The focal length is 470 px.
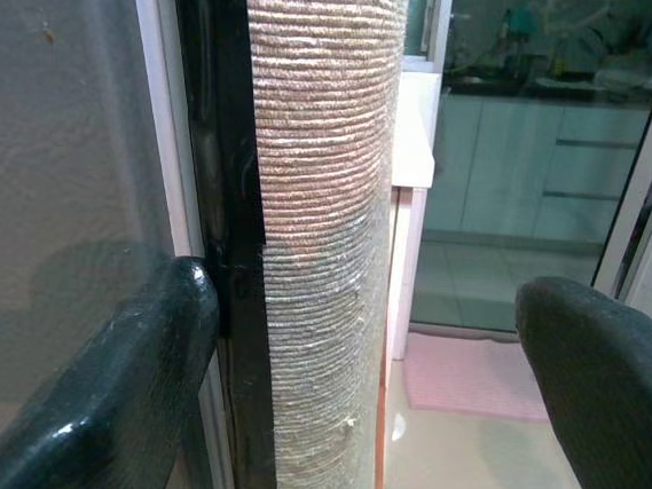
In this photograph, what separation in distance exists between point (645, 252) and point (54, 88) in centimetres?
132.2

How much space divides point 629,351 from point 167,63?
0.279 feet

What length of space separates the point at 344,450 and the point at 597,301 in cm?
7.7

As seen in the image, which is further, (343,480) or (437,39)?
(437,39)

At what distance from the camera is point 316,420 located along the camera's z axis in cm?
11.7

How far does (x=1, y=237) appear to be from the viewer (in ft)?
0.314

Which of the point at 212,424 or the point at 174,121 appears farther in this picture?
the point at 212,424

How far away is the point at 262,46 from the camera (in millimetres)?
79

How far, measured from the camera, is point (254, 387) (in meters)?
0.107

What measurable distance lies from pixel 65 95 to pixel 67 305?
4.7cm

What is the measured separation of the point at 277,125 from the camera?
0.274 ft

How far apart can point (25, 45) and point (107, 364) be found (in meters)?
0.056

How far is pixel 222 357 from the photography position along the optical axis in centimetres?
10.0

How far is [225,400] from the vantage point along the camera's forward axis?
0.107 meters

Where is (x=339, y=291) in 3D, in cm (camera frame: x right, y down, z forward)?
(0.3, 1.1, 10.6)

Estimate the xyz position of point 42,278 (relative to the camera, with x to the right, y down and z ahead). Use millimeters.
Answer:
(-62, 8, 102)

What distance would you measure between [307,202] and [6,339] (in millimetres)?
80

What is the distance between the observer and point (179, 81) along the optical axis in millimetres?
79

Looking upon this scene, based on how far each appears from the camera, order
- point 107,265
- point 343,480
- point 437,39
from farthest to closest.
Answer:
point 437,39 > point 343,480 > point 107,265

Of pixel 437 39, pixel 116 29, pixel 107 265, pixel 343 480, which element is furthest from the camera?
pixel 437 39

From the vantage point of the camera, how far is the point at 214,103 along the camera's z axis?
0.258ft

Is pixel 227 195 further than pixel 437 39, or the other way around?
pixel 437 39

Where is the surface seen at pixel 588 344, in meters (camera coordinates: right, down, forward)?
(0.044, 0.017, 0.076)
